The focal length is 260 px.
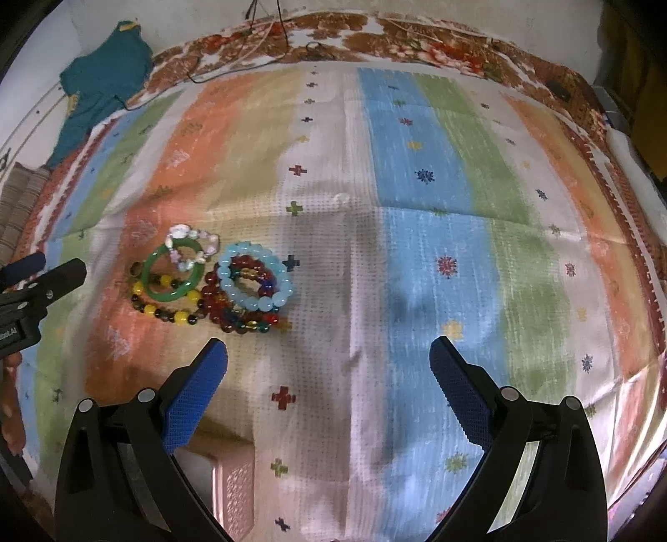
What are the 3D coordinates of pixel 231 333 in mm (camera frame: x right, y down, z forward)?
(-85, 51, 201)

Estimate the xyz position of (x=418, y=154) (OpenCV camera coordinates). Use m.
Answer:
(0.105, -0.145, 0.279)

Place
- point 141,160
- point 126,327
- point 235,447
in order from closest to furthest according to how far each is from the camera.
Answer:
1. point 235,447
2. point 126,327
3. point 141,160

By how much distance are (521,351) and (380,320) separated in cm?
14.2

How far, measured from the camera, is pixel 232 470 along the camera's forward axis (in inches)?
4.71

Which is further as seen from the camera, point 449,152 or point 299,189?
point 449,152

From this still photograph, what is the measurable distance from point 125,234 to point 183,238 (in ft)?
0.345

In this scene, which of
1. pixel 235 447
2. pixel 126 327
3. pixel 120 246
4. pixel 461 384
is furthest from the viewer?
pixel 120 246

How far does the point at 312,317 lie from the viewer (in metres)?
0.203

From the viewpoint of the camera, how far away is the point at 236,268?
21.8cm

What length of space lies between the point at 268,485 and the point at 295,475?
0.083 ft

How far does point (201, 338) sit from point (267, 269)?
0.086 meters

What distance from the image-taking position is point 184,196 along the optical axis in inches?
10.26

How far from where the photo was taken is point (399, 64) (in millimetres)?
412

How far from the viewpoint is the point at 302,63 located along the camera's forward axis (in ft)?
1.343

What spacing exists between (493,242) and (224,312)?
0.268 meters

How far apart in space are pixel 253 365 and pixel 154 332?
110 millimetres

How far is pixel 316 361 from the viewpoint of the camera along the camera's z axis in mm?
188

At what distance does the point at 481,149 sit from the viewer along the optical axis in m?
0.291

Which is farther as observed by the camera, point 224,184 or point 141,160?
point 141,160

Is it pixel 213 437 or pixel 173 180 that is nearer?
pixel 213 437

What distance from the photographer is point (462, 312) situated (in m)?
0.201

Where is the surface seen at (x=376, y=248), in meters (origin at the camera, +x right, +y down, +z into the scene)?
(0.038, -0.021, 0.222)
